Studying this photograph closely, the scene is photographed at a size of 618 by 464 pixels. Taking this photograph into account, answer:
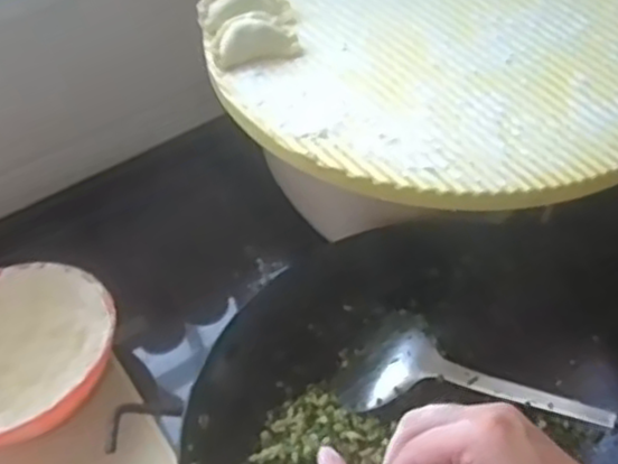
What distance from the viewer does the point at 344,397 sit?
588mm

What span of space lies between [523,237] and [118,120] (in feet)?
1.434

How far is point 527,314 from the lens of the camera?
616 mm

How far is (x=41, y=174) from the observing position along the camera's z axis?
2.762ft

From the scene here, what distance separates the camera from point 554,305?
0.615m

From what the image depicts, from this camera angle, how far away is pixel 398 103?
547 millimetres

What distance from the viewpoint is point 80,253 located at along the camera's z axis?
91.0cm

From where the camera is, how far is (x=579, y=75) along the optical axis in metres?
0.543

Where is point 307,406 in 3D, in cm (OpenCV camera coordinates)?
(0.1, 12.8, 58.7)

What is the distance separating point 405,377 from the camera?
0.560 meters

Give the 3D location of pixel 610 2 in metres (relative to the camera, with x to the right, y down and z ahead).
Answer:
(0.230, -0.174, 0.581)

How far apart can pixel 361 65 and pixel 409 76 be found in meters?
0.038

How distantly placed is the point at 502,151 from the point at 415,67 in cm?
10.4

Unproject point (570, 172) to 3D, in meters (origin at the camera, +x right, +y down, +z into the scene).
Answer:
(0.167, -0.038, 0.490)

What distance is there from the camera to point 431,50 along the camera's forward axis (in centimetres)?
58.1

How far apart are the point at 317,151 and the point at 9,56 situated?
1.274 ft

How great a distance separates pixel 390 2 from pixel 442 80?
0.102 metres
